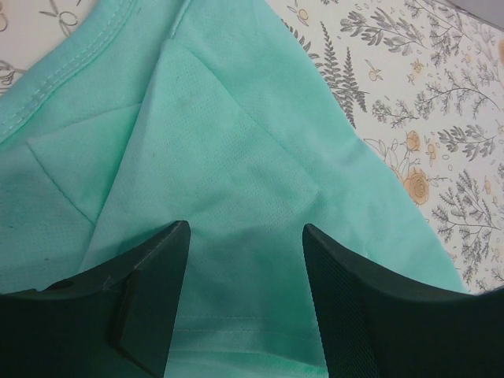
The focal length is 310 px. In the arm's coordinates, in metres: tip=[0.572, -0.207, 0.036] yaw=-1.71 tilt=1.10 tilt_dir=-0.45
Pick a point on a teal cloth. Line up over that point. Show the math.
Teal cloth: at (179, 109)
Spot straight below the gripper: (230, 229)
Offset right in the picture ~ -0.030 m
Offset up in the picture ~ 0.059 m
Picture right, in the arm's axes = (cos(yaw), sin(yaw)) = (cos(-1.71), sin(-1.71)) = (-0.139, -0.990)
Picture up, in the arm's axes = (-sin(yaw), cos(yaw)) = (0.990, -0.139)
Move = offset right * picture right + offset up * picture up = -0.030 * (-0.139, -0.990) + 0.059 * (0.990, -0.139) = (0.063, 0.021) m
Target = tip + move = (0.572, -0.207) + (0.063, 0.021) = (0.635, -0.186) m
Distance to move = sqrt(0.063**2 + 0.021**2) = 0.066 m
Lined up before the move (within 0.02 m)? 0.066 >= 0.02, so no
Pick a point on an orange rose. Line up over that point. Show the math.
Orange rose: at (417, 183)
Spot straight below the gripper: (230, 229)
Offset right in the picture ~ 0.174 m
Offset up in the picture ~ 0.040 m
Picture right, in the arm's axes = (cos(yaw), sin(yaw)) = (cos(-1.71), sin(-1.71)) = (-0.139, -0.990)
Picture up, in the arm's axes = (-sin(yaw), cos(yaw)) = (0.990, -0.139)
Move = offset right * picture right + offset up * picture up = 0.174 * (-0.139, -0.990) + 0.040 * (0.990, -0.139) = (0.015, -0.178) m
Target = tip + move = (0.572, -0.207) + (0.015, -0.178) = (0.587, -0.385) m
Distance to move = sqrt(0.015**2 + (-0.178)**2) = 0.179 m
Lined up before the move (within 0.02 m)? 0.179 >= 0.02, so no
